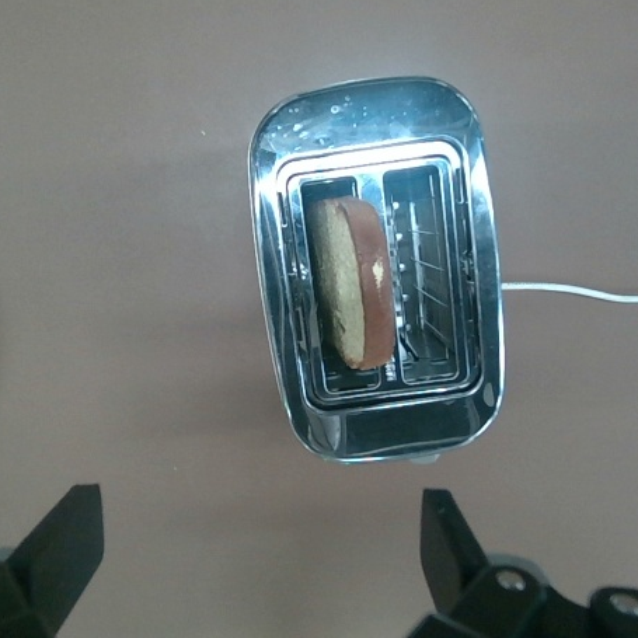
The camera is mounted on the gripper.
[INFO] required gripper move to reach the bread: right: 3.9 cm, then up: 6.7 cm, then forward: 15.4 cm
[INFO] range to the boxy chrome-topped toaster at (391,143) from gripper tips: 24.3 cm
